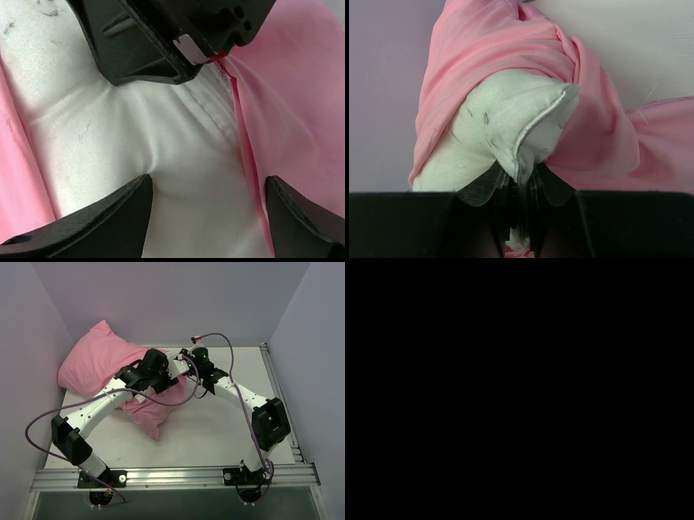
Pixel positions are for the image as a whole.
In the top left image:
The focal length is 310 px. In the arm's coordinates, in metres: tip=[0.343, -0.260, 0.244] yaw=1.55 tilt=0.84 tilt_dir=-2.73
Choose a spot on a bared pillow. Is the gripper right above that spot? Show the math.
Bared pillow: pixel (127, 134)
Spot straight below the gripper: (208, 180)
Offset right in the image: about -0.029 m
Offset up in the image: about 0.022 m
Image right, in the arm's axes = (cos(yaw), sin(yaw)) = (cos(1.55), sin(1.55)) = (0.021, 1.000)
Image up, in the arm's axes = (-sin(yaw), cos(yaw)) = (-1.000, 0.021)
Move = offset right * image right + offset up * image up = -0.029 * (0.021, 1.000) + 0.022 * (-1.000, 0.021) = (-0.023, -0.029) m
Target = tip + move = (0.343, -0.260) + (-0.023, -0.029) = (0.320, -0.289) m
Distance to move = sqrt((-0.023)^2 + (-0.029)^2) = 0.037 m
Lined up (within 0.02 m)? 0.037 >= 0.02, so no
